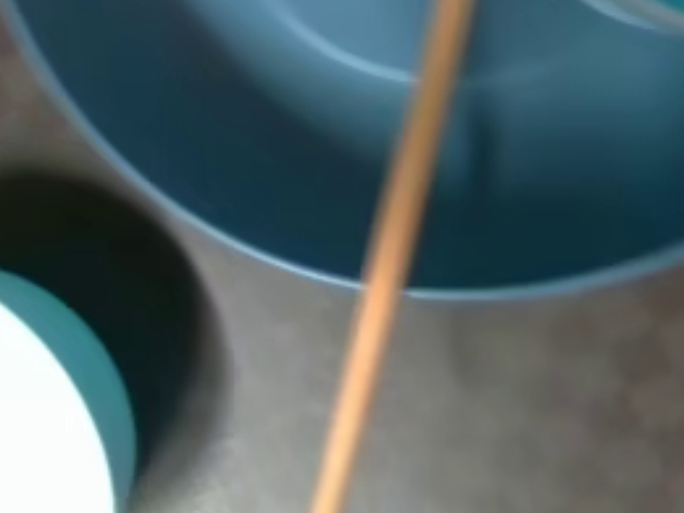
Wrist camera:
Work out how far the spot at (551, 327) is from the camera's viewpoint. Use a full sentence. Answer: Along the camera's viewing axis, the spot at (551, 327) is 22.3cm out.
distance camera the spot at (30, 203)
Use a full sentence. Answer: The z-distance from the camera to the spot at (30, 203) is 23.6cm.
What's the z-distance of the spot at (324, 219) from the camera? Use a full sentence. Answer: The spot at (324, 219) sits 19.9cm from the camera.
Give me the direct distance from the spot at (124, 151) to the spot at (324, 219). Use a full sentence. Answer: As the crow flies, the spot at (124, 151) to the spot at (324, 219) is 4.8cm.
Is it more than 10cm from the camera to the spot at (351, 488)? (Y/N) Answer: Y
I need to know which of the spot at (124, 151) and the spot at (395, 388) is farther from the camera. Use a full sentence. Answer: Seen from the camera, of the spot at (124, 151) and the spot at (395, 388) the further one is the spot at (395, 388).
